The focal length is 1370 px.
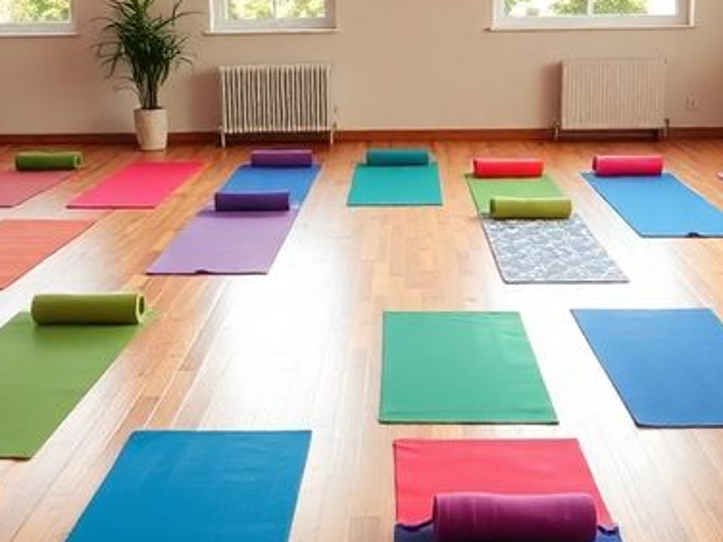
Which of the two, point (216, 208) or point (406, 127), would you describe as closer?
point (216, 208)

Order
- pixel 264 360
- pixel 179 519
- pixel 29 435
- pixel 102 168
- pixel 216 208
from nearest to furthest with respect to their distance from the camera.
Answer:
pixel 179 519 → pixel 29 435 → pixel 264 360 → pixel 216 208 → pixel 102 168

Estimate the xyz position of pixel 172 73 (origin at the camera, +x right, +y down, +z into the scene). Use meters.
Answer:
(-1.38, -1.43, 9.97)

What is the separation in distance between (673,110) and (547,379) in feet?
19.6

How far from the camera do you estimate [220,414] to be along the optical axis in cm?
407

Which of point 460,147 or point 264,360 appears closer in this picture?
point 264,360

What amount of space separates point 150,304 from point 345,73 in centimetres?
480

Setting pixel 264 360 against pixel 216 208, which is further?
pixel 216 208

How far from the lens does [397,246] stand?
20.9ft

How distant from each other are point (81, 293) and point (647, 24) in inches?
223

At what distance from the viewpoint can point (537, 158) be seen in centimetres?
910

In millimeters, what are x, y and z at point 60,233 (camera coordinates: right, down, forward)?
(-1504, -187, 6811)

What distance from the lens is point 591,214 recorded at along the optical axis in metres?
7.18

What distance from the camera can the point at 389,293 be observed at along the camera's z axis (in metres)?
5.51

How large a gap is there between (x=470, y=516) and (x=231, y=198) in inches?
172

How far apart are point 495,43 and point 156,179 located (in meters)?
2.80

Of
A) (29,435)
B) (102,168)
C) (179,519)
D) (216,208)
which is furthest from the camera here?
(102,168)

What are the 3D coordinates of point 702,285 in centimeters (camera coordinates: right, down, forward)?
(139, 6, 563)

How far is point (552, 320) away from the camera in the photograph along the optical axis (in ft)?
16.7

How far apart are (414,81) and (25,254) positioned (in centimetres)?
425

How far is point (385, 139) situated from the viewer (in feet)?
32.8

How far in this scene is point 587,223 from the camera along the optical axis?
22.7ft

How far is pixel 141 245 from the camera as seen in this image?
21.5ft
